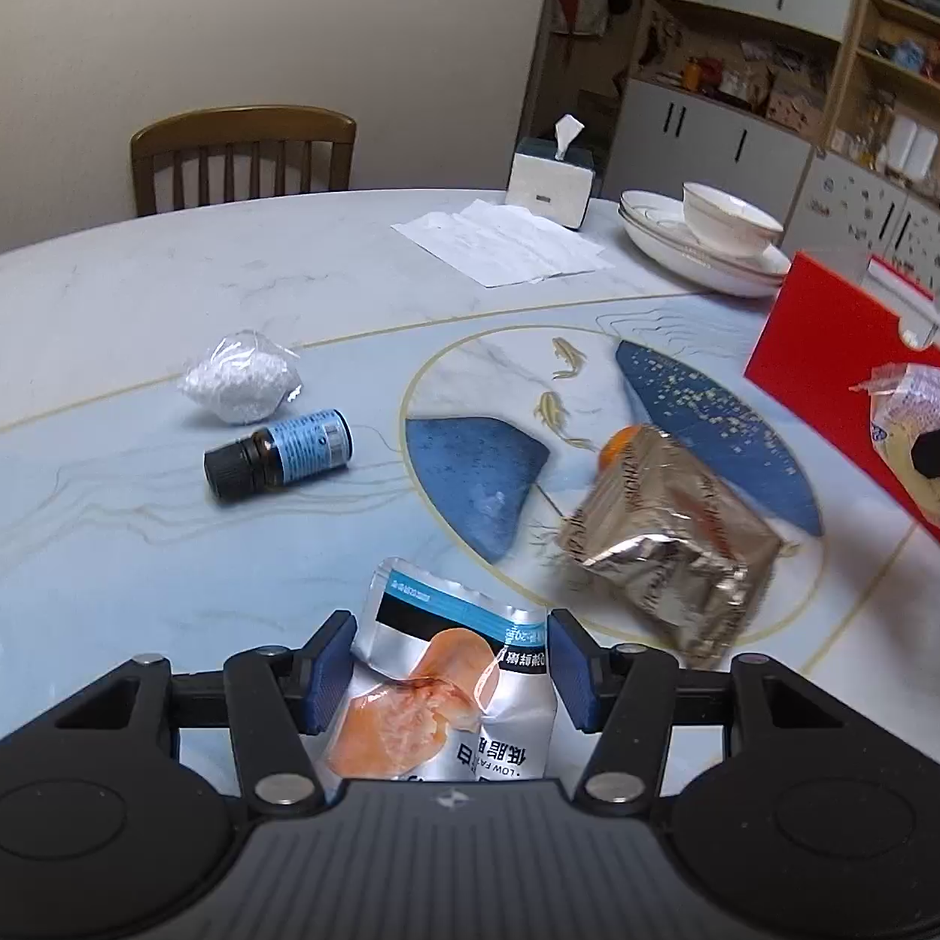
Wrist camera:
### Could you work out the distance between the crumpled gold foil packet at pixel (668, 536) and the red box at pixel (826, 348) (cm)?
Around 25.4 cm

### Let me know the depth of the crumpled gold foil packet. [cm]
Around 18.8 cm

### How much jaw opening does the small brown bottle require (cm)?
Around 2.7 cm

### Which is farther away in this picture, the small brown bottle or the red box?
The red box

